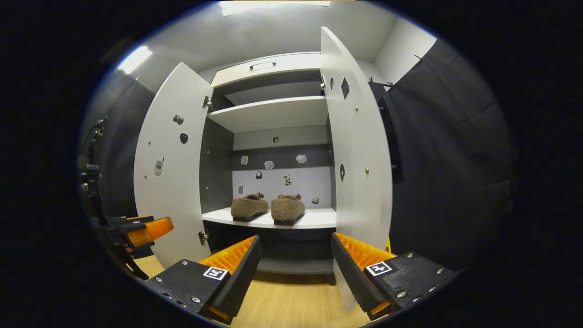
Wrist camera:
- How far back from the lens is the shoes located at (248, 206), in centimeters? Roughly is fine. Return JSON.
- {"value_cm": 42}
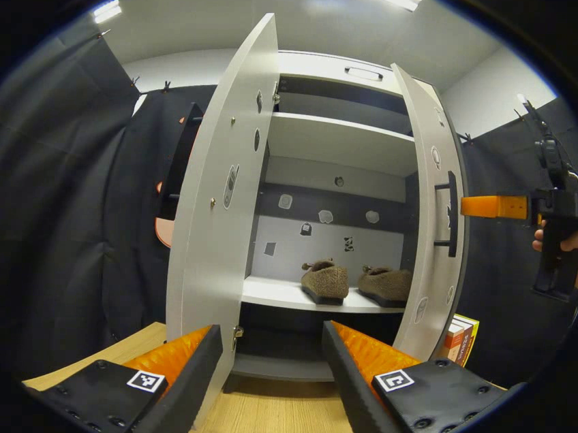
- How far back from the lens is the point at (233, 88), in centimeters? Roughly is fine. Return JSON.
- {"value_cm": 18}
